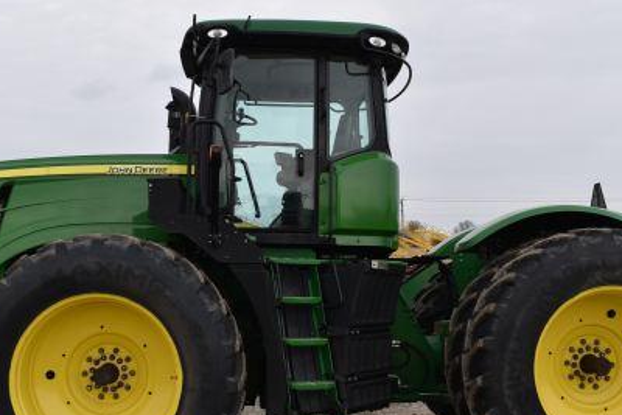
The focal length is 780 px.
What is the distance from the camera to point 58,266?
13.4ft

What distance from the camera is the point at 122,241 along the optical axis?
4170mm

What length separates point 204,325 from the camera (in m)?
4.06

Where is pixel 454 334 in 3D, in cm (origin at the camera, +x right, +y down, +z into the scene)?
(86, 76, 469)

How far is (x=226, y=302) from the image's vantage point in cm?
443

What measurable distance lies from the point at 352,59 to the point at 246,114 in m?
0.79

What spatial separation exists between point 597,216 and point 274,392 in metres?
2.32

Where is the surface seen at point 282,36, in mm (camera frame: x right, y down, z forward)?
(-183, -1083, 4970)

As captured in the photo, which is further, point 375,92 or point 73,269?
point 375,92

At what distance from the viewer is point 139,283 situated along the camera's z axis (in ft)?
13.4

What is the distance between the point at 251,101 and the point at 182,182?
0.75 m

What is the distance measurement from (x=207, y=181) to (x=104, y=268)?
0.80m

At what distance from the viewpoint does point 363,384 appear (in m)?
4.67

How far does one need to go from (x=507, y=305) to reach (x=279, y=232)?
146 cm

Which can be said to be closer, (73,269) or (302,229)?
(73,269)

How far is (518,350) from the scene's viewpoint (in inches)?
168

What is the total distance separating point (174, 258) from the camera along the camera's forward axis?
416cm

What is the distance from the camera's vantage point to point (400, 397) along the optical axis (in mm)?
5029

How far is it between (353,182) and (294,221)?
17.5 inches

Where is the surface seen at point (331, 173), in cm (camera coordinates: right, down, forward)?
(13, -22, 495)
